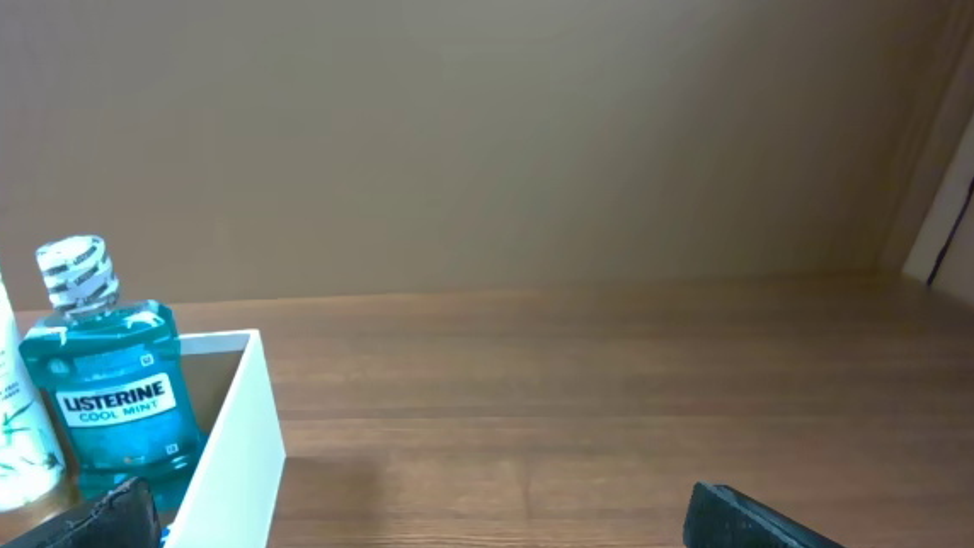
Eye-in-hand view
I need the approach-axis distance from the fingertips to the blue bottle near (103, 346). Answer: roughly 17.8 cm
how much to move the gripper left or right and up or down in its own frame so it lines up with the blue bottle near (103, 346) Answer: left: 17.5 cm, down: 6.8 cm
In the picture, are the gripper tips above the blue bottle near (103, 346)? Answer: no
